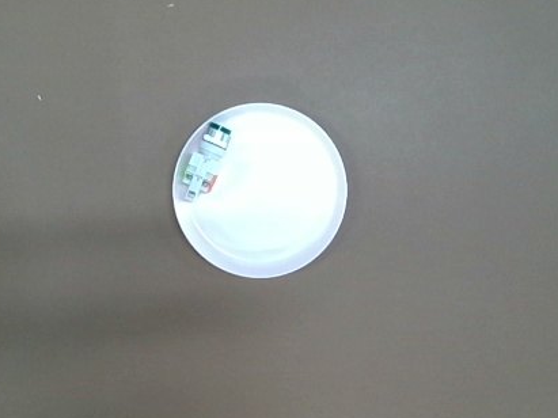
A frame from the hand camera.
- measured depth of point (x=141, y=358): 59 centimeters.
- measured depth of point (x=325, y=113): 57 centimeters.
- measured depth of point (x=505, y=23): 58 centimeters.
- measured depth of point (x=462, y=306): 60 centimeters.
